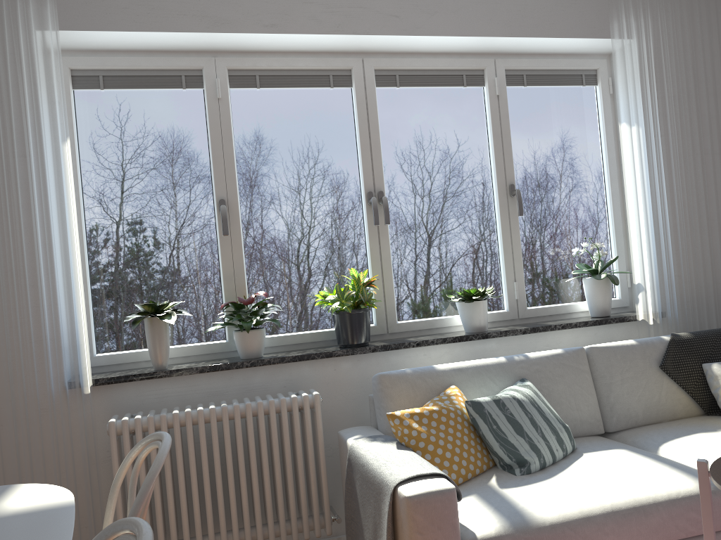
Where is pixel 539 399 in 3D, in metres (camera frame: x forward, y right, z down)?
(2.62, 0.75, 0.50)

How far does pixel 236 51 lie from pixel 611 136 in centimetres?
217

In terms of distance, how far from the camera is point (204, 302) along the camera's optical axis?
3064 mm

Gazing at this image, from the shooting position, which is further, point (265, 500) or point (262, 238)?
point (262, 238)

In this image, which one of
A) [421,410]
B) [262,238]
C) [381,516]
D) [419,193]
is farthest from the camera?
[419,193]

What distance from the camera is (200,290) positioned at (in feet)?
10.0

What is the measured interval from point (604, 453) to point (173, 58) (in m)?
2.64

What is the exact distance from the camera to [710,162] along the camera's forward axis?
345 centimetres

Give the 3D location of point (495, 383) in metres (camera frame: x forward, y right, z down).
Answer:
(2.76, 0.60, 0.45)

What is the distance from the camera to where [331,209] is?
3241mm

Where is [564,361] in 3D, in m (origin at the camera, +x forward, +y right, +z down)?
(2.89, 0.94, 0.37)

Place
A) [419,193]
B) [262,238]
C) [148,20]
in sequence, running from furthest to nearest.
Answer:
[419,193], [262,238], [148,20]

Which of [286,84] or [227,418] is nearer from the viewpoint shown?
[227,418]

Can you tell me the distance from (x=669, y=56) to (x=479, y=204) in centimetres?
132

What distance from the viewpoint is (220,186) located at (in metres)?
3.06

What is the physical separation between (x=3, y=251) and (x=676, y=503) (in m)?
2.69

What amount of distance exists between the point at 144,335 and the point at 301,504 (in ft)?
3.59

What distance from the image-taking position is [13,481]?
99.8 inches

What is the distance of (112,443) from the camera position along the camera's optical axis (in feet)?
8.18

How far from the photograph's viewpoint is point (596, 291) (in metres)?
3.40

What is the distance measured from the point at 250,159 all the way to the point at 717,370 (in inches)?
97.2

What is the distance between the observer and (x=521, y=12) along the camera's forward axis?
10.7 ft

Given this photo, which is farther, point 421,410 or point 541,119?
point 541,119
